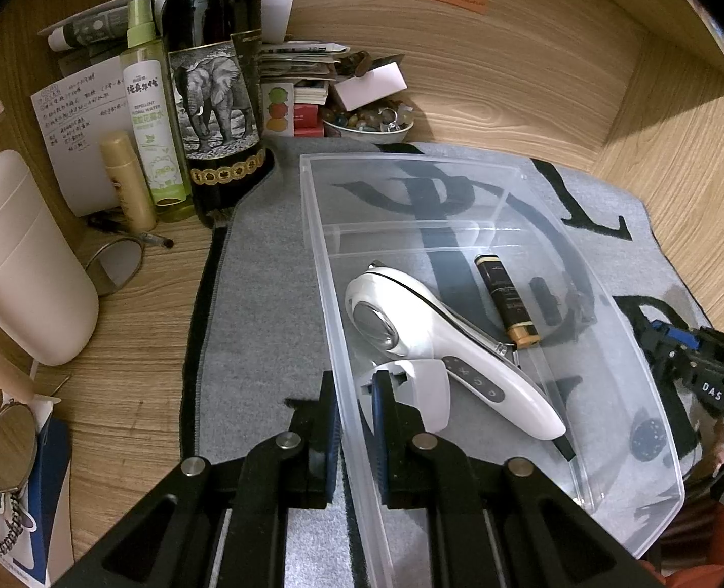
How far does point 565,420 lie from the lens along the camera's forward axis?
0.167 metres

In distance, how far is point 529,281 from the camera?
236mm

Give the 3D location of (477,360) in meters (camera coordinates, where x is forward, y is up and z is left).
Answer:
(0.151, -0.034, -0.060)

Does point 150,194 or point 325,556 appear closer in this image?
point 325,556

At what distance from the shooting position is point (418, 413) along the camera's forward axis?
9.2cm

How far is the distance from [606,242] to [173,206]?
49.2 cm

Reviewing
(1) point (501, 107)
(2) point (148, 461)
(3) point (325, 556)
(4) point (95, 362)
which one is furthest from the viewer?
(1) point (501, 107)

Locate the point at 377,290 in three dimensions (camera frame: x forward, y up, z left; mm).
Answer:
(162, 2, -8)

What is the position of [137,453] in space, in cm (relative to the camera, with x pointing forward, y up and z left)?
(13.5, -9.6, 13.8)

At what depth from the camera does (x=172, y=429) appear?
149 mm

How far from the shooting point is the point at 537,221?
0.191 meters

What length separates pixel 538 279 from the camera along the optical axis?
0.778 ft

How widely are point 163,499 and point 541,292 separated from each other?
27.1 cm

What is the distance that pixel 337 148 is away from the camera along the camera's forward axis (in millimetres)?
283

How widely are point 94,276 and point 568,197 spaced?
0.559 metres

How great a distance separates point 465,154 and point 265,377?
13.78 inches

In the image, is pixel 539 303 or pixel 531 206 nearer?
pixel 531 206

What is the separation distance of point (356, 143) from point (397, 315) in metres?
0.214

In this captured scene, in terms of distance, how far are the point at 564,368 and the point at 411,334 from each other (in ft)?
0.442

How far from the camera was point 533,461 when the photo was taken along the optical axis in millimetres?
151

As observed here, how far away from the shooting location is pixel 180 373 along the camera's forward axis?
0.563 feet

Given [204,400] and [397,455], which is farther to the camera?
[204,400]

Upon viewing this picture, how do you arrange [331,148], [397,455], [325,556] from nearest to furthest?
[397,455]
[325,556]
[331,148]
